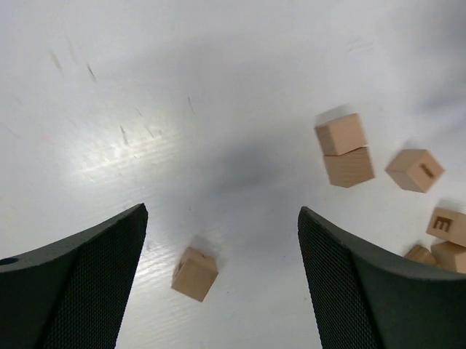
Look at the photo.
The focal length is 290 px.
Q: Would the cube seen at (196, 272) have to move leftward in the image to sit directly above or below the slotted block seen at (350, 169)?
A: No
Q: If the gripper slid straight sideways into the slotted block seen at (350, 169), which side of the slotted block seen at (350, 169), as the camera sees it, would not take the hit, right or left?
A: Right
